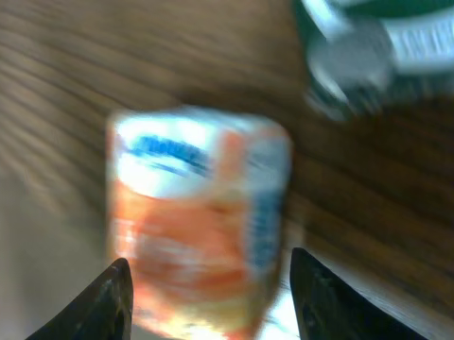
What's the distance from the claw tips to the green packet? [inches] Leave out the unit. 3
